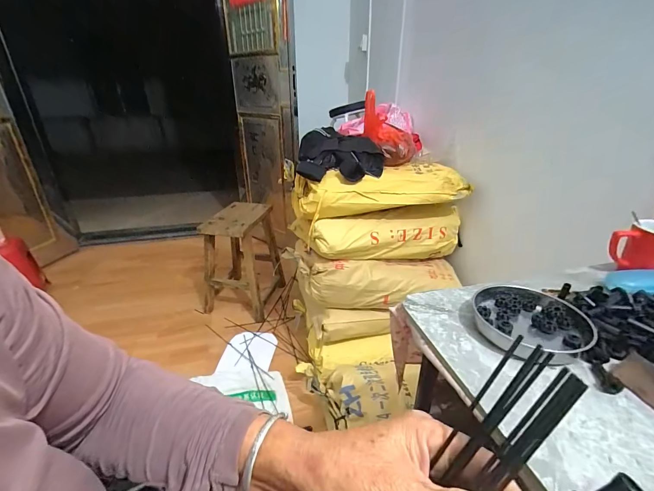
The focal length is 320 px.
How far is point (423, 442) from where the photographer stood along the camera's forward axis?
0.631 ft

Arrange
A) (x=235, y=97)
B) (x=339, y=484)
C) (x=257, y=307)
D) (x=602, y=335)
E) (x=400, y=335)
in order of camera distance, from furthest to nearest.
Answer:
1. (x=235, y=97)
2. (x=257, y=307)
3. (x=400, y=335)
4. (x=602, y=335)
5. (x=339, y=484)

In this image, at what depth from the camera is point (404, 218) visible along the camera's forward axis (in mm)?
1247

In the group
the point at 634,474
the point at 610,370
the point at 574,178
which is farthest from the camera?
the point at 574,178

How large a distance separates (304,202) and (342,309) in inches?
17.26

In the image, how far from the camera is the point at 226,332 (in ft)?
5.45

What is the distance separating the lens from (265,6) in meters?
2.25

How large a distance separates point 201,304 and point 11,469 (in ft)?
5.98

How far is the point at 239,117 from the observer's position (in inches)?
103.63

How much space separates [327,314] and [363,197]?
1.519ft

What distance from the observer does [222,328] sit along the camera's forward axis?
1690 millimetres

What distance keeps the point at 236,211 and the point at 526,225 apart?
146.5cm

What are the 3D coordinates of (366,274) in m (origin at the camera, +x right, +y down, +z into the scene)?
(0.145, 0.106, 1.173)

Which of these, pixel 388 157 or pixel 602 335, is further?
pixel 388 157

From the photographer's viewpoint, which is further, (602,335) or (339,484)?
(602,335)

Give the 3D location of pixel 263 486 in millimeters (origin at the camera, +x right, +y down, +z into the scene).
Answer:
(-42, 159, 214)

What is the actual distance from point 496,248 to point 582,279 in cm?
81.6

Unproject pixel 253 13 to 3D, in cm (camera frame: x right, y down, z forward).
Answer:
(-49.5, -155.9, 216.9)

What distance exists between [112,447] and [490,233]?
4.648 feet

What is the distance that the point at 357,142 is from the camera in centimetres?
123.9

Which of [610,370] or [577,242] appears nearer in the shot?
[610,370]

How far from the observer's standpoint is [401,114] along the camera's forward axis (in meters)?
1.61

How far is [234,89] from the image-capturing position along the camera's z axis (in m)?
2.57
